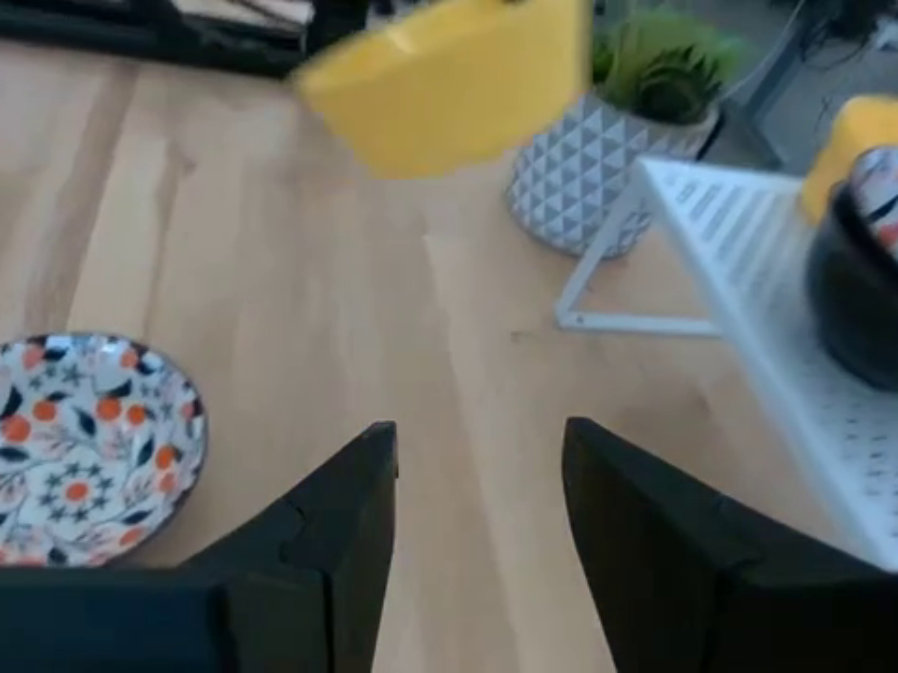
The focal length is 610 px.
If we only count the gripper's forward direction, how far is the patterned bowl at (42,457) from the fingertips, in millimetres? Approx. 153 millimetres
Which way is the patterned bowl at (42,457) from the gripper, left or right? Left
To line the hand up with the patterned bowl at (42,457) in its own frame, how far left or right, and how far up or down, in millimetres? 190 millimetres left, 97 millimetres down
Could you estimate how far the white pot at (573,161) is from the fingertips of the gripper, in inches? Approx. 15.4 inches
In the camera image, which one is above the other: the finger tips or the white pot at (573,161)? The white pot at (573,161)
